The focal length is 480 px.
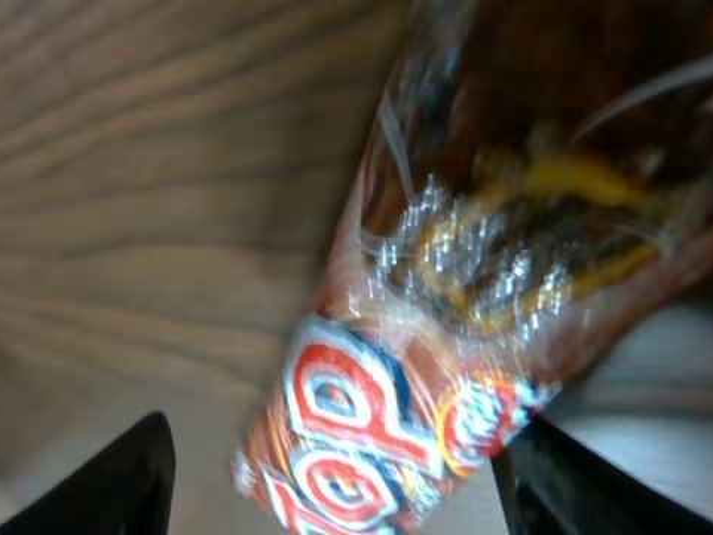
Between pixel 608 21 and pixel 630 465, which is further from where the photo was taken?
pixel 630 465

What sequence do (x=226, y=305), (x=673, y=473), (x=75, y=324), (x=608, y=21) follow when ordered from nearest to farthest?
1. (x=608, y=21)
2. (x=673, y=473)
3. (x=226, y=305)
4. (x=75, y=324)

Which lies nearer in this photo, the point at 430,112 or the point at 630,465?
the point at 430,112

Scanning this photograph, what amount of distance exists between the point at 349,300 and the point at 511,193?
0.029 m

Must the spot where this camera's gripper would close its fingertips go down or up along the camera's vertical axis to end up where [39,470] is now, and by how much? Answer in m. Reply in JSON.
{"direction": "down", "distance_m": 0.111}

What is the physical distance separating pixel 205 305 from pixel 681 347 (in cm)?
10.0

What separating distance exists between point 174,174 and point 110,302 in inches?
2.58

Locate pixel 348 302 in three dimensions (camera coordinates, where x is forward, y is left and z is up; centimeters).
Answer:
(7.5, 0.1, -0.5)

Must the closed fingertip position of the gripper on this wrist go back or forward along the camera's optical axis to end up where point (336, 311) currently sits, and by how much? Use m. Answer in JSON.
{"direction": "back", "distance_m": 0.017}

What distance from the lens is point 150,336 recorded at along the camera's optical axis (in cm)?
14.6

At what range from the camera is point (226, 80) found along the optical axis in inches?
3.31

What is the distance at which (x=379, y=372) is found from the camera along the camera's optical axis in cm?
7.7

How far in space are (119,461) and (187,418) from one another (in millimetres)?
100

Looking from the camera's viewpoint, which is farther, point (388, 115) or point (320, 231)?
point (320, 231)

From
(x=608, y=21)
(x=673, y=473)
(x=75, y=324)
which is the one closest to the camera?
(x=608, y=21)

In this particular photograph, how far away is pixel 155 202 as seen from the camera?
111 mm

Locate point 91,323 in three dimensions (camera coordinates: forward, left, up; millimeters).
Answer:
(160, 92, -19)

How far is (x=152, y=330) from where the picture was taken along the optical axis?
14.3 cm

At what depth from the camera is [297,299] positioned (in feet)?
0.349

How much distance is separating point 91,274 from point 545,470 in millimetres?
133

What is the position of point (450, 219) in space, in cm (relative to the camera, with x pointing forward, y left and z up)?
(6.2, -1.2, 0.6)

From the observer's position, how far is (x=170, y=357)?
5.80 inches

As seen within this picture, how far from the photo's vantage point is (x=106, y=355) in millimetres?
169

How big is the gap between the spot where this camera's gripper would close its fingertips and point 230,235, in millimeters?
48

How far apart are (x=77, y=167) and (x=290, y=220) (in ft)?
0.209

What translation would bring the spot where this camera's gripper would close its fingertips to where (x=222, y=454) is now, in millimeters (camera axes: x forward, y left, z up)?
(73, 40, -32)

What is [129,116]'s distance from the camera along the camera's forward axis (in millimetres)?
100
